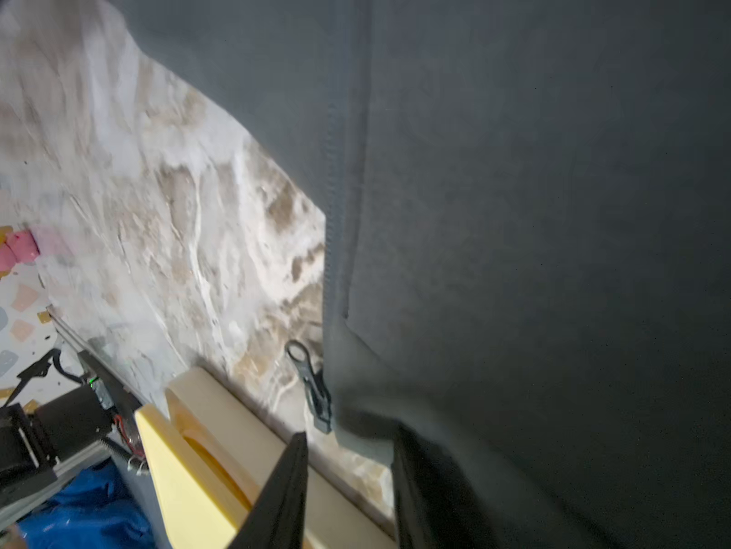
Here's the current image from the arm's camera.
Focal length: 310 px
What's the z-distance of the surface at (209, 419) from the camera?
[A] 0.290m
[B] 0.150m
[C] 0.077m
B
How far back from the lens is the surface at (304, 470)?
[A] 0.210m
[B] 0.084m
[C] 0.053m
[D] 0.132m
B
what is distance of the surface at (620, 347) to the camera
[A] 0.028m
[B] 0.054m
B
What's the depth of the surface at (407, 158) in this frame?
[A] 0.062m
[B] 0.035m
A
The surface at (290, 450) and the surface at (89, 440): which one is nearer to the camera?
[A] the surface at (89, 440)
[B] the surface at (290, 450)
B
